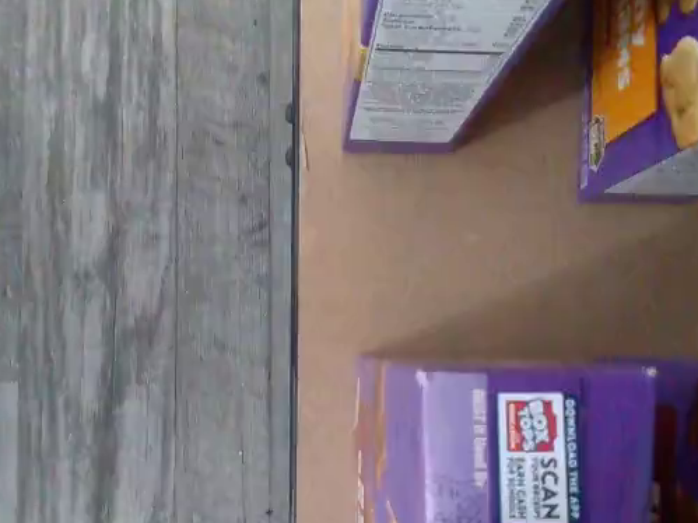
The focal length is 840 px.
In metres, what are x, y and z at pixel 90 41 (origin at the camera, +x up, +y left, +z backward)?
(0.111, 0.131, -0.437)

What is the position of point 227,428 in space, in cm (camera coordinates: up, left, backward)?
(-8.4, 6.1, -42.1)

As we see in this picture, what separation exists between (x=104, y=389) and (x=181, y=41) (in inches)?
7.09

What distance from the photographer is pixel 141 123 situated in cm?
43.3

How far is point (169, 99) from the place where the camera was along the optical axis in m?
0.43

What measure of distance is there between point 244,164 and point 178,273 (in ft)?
0.21

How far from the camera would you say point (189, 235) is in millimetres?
428

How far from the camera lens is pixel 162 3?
1.444 feet

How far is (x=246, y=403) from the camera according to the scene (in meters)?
0.42

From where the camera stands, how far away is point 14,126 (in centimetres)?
43.1

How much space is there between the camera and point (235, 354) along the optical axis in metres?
0.42

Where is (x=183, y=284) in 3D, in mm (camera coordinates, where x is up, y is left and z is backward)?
(-12, 83, -425)

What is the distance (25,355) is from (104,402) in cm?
4.5

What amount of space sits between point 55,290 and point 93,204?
0.05 metres

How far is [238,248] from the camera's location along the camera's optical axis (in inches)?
16.86

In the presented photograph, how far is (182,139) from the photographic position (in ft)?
1.42

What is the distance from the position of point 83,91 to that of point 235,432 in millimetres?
188

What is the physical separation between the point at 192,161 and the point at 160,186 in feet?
0.07
